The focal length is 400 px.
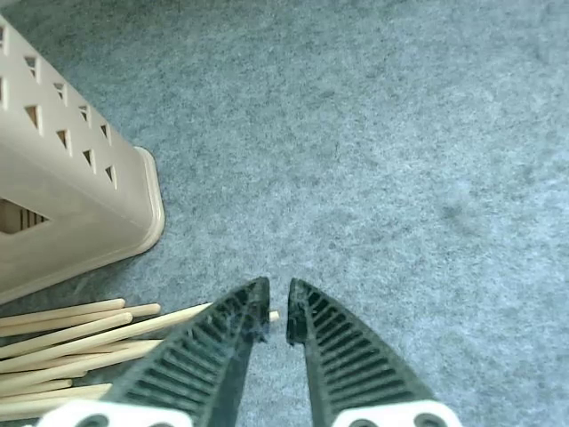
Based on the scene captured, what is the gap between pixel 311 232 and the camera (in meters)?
0.214

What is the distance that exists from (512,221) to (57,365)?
0.242m

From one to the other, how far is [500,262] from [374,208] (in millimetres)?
64

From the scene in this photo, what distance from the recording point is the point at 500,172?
20.6 cm

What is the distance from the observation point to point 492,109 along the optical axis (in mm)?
221

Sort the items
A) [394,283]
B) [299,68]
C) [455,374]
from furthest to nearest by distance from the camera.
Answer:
[299,68], [394,283], [455,374]

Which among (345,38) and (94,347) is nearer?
(94,347)

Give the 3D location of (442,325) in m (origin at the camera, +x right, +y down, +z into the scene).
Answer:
(0.067, 0.050, 0.182)

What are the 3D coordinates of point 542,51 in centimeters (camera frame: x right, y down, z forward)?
(14.2, -9.3, 22.9)

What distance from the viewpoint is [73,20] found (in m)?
0.323

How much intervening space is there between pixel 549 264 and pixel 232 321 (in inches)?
6.01

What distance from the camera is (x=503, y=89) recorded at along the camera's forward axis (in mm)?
224

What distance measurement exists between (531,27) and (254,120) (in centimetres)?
17.4

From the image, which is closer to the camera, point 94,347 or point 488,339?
point 488,339

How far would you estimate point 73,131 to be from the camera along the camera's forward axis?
0.177 meters

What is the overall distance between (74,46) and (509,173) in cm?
31.7

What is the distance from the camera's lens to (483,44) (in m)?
0.238

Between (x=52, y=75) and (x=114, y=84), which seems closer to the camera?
(x=52, y=75)

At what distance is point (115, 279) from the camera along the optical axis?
227mm

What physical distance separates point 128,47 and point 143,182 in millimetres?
127

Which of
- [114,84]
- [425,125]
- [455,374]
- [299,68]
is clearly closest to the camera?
[455,374]

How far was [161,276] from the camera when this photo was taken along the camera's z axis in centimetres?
22.2

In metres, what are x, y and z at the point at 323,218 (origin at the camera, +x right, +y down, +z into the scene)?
(0.015, 0.002, 0.216)
